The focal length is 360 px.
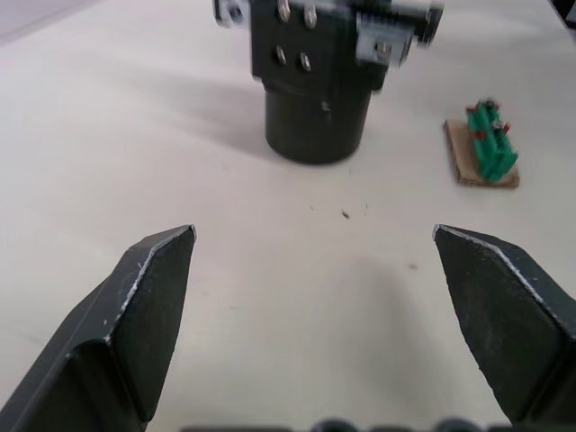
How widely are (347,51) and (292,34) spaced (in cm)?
1.9

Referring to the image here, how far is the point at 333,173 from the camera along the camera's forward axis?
0.162 meters

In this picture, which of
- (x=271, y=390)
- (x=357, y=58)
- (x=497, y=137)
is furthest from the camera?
(x=497, y=137)

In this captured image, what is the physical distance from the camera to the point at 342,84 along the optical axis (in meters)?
0.127

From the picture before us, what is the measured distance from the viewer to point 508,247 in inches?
2.94

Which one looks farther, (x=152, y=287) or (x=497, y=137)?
(x=497, y=137)

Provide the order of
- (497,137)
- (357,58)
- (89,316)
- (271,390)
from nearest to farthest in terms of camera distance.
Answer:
(89,316) < (271,390) < (357,58) < (497,137)

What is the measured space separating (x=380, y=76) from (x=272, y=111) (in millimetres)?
46

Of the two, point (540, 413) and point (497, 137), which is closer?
point (540, 413)

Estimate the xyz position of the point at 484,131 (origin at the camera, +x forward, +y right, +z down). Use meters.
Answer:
(0.164, 0.091, -0.039)

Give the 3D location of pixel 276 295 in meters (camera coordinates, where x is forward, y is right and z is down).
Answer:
(0.117, -0.004, 0.026)

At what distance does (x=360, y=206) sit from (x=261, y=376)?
78 millimetres

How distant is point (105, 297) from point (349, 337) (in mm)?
71

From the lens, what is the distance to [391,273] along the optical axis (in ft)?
0.404

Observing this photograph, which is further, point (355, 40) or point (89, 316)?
point (355, 40)

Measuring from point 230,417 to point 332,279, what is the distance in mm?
53

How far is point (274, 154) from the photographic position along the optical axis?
0.170 m

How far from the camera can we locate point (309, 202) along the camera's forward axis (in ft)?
0.487

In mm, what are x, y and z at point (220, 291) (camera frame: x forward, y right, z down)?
(117, -22, 25)

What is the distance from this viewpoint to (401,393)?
0.094 meters

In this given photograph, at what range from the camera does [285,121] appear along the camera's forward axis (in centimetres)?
14.9

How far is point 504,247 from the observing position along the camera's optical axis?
2.94 inches

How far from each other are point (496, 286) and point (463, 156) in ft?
0.366
